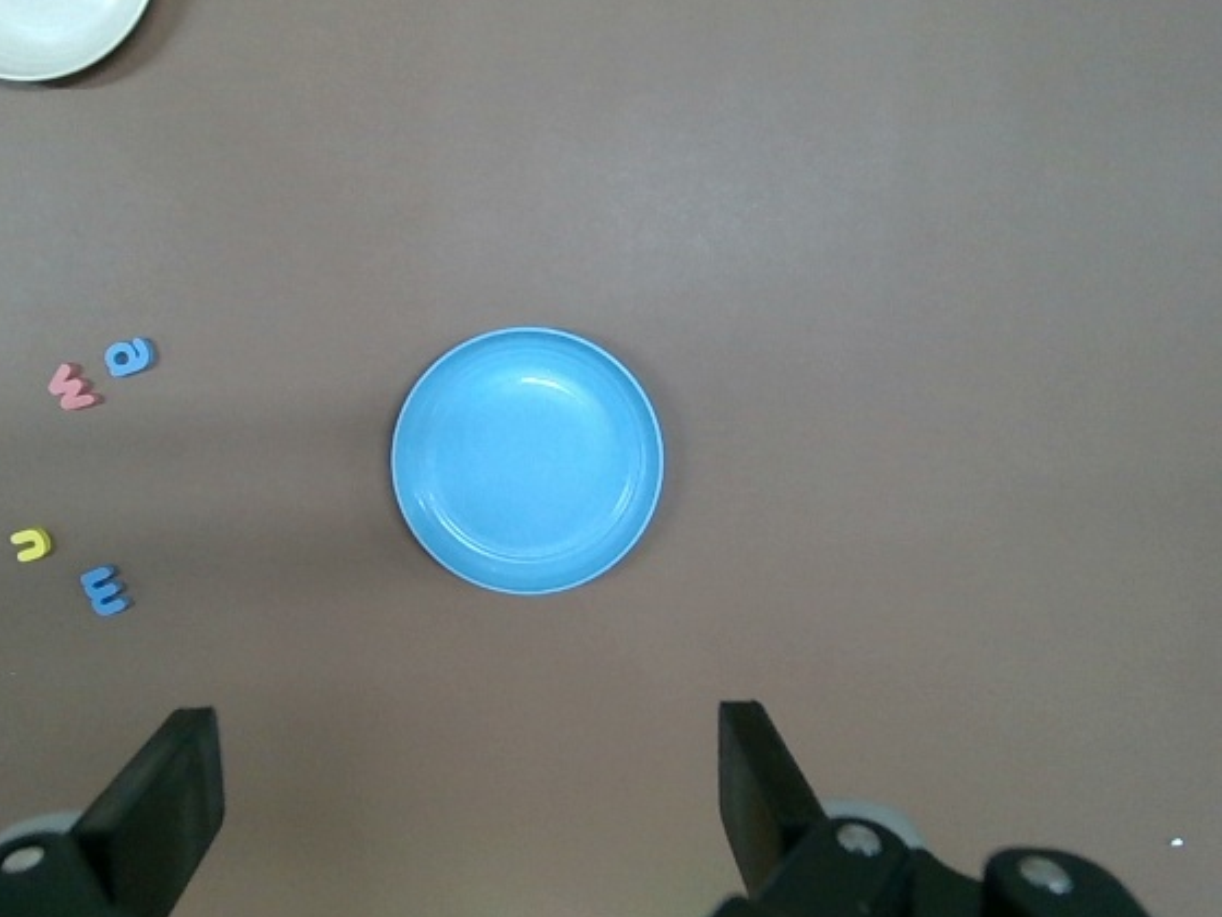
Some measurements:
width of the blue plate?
19.6 cm
